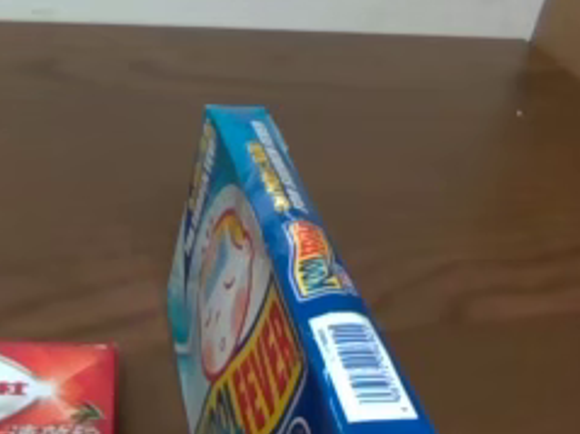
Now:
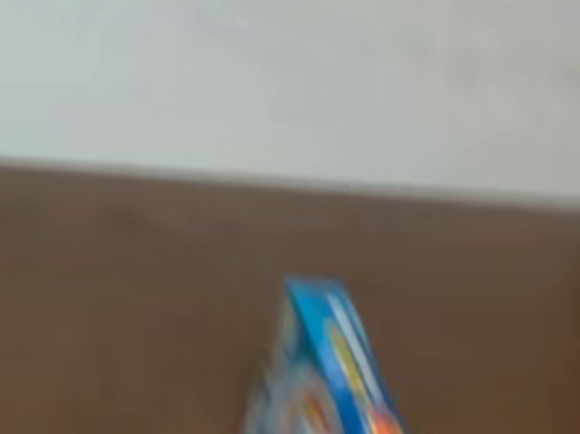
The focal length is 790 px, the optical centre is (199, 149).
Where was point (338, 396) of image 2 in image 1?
[261, 213]
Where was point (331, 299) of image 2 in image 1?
[252, 119]
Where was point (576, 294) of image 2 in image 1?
[500, 122]
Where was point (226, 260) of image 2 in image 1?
[150, 103]
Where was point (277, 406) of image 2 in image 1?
[200, 231]
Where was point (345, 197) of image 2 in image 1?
[272, 38]
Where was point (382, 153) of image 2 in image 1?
out of view
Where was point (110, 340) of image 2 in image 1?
[29, 186]
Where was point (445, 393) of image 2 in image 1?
[372, 220]
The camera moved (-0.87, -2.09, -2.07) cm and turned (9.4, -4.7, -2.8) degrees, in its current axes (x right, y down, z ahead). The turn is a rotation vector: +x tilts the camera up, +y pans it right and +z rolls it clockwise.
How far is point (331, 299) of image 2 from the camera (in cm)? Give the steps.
In image 1: (252, 119)
Lens distortion: small
With the camera's turn undone = (252, 119) rotated by (-9.4, 4.7, 2.8) degrees = (317, 254)
Parallax in y = 254 - 299 = -45 px
Pixels from centre = 254 - 149 = 105 px
Depth = (focal length * move down - pixels from centre * move ahead) / parallax = (790 * (-2.09) - 105 * (-2.07)) / (-45) = (-1651.1 - (-217.35)) / (-45) = -1433.75 / (-45) = 31.9 cm
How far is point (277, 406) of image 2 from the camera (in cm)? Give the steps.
In image 1: (200, 231)
Lens distortion: small
With the camera's turn undone = (200, 231) rotated by (-9.4, 4.7, 2.8) degrees = (259, 368)
Parallax in y = 368 - 406 = -38 px
Pixels from centre = 368 - 149 = 219 px
Depth = (focal length * move down - pixels from centre * move ahead) / parallax = (790 * (-2.09) - 219 * (-2.07)) / (-38) = (-1651.1 - (-453.33)) / (-38) = -1197.77 / (-38) = 31.5 cm
